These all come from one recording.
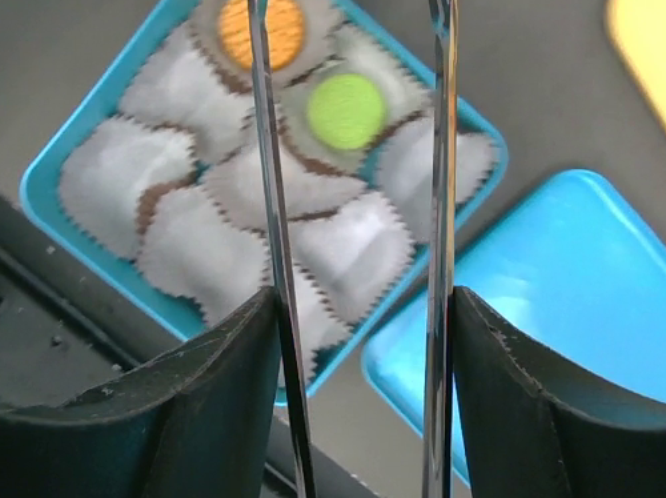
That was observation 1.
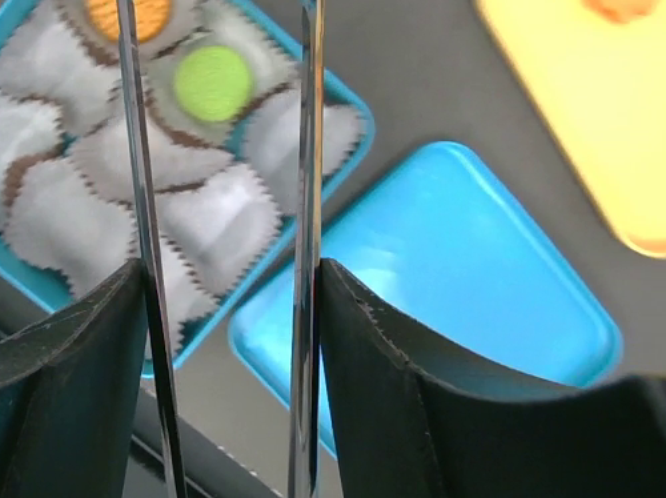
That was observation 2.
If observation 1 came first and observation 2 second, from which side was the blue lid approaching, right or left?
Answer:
right
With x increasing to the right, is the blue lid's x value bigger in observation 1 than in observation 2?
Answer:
yes
